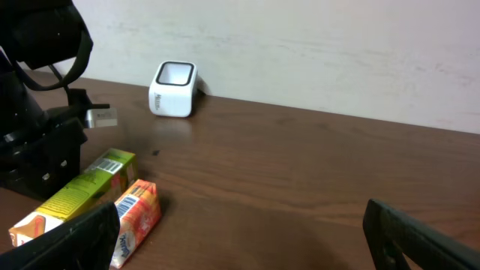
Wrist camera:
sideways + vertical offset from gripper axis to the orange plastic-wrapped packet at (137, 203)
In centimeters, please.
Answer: Go 10.1 centimeters to the left and 9.3 centimeters down.
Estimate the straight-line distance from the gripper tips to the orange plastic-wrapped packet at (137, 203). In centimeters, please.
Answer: 18.2 centimeters from the fingertips.
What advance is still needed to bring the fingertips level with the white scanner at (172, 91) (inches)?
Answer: 15.9 inches in the pointing direction.
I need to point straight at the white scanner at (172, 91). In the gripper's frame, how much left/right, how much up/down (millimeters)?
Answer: The sideways and vertical offset from the gripper's axis to the white scanner at (172, 91) is 132 millimeters to the left and 52 millimeters down.
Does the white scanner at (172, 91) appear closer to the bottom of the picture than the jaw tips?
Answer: No.
